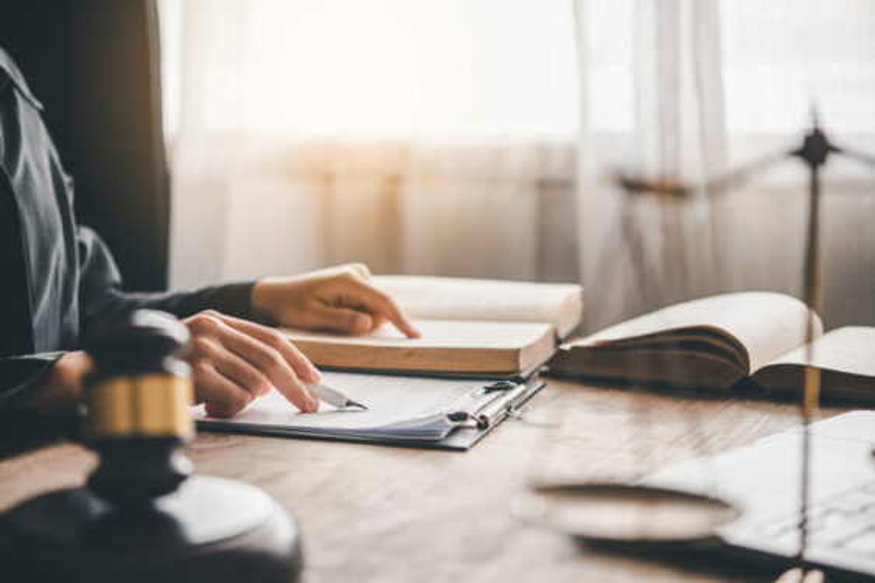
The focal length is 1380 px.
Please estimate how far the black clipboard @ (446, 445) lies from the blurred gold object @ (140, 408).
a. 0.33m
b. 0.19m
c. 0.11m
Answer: a
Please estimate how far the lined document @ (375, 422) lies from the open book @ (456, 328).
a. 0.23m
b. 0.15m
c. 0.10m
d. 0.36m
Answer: d
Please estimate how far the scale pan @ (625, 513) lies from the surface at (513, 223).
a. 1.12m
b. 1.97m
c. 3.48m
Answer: a
